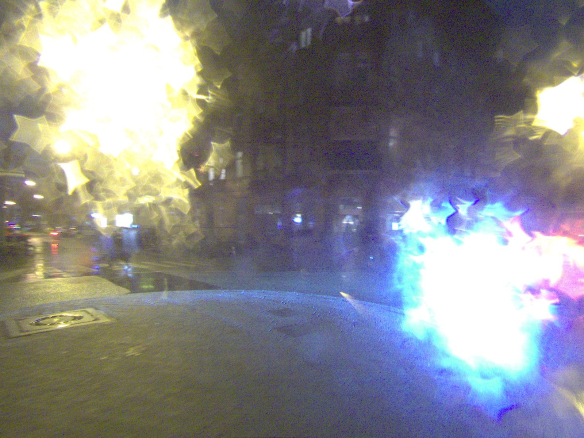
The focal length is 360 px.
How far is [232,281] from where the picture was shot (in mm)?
9462

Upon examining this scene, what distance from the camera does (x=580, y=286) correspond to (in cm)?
758

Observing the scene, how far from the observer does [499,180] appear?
33.6 meters

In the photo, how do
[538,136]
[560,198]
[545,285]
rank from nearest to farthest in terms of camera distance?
[545,285], [538,136], [560,198]

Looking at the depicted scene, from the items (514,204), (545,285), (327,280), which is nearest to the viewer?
(545,285)

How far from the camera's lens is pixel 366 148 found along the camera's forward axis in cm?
2005

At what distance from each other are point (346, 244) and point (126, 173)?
39.5 metres

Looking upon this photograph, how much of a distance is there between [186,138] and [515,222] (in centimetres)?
3255

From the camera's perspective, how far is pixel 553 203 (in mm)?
43926

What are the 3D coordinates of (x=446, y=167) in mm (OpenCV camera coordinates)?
(11144, -3550, 26569)

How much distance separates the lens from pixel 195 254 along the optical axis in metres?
18.8

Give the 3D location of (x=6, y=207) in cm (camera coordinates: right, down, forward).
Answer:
(-1289, -49, 1560)

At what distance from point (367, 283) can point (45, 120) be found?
1567 cm

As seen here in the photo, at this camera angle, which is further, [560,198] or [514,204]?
[560,198]

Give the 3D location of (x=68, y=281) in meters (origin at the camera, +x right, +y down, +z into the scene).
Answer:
(-5.97, 1.61, 9.27)

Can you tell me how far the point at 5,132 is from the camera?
574 inches

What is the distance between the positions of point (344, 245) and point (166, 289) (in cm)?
1875

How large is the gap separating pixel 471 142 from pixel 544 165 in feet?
55.9

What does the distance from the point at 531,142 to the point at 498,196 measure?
1036 centimetres

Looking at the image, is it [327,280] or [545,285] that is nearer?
[545,285]

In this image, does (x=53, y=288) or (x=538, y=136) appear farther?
(x=538, y=136)

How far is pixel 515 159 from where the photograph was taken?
3587 centimetres

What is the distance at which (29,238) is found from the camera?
53.6 feet
